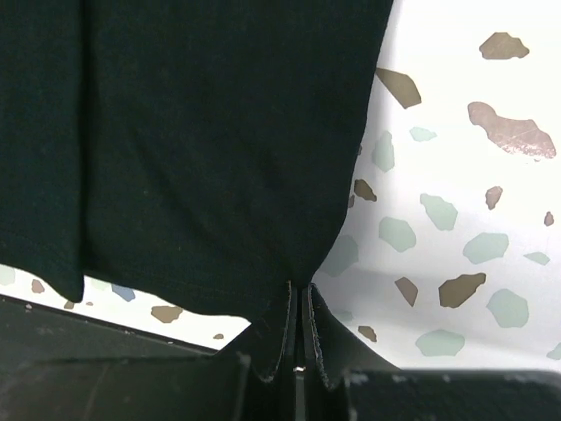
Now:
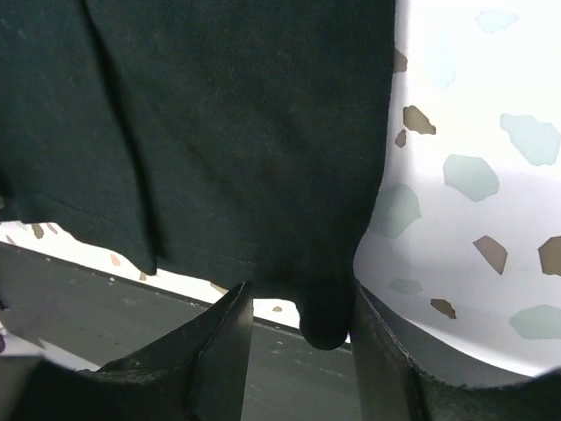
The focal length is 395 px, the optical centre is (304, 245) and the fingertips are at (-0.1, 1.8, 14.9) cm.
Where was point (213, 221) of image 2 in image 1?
[164, 248]
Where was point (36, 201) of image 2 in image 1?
out of view
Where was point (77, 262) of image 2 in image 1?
out of view
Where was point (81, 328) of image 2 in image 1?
out of view
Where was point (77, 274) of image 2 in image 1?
out of view
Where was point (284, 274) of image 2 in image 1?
[237, 300]
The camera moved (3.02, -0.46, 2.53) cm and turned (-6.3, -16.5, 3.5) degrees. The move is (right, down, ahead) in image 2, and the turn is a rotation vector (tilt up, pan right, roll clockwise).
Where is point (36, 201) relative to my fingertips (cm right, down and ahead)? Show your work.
Match in image 1: out of view, so can't triangulate
Depth by eye ≈ 22.0 cm
Right of the camera ≈ -15.1 cm
Down from the camera ≈ -2.5 cm
Offset = (right, down, depth) − fingertips = (-15.1, -2.5, 22.0) − (-0.1, 1.8, 14.9) = (-15.0, -4.3, 7.1) cm
Between the fingers? no
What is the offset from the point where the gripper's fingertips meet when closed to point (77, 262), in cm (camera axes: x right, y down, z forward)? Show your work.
Match in image 1: out of view, so can't triangulate
Depth by eye ≈ 25.1 cm
Right of the camera ≈ -14.6 cm
Down from the camera ≈ 1.1 cm
Offset = (right, down, depth) − fingertips = (-14.6, 1.1, 25.1) − (-0.1, 1.8, 14.9) = (-14.5, -0.7, 10.2) cm
Between the fingers? no
